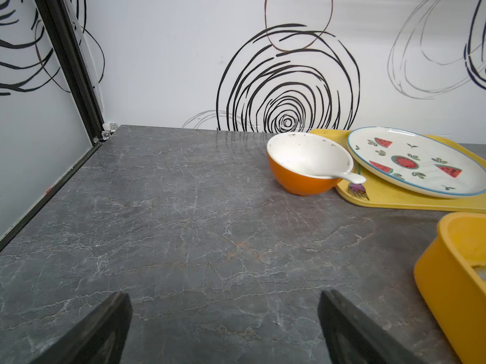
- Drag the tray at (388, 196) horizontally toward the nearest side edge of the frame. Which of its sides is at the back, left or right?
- Left.
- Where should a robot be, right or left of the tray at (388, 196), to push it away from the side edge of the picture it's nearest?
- Right.
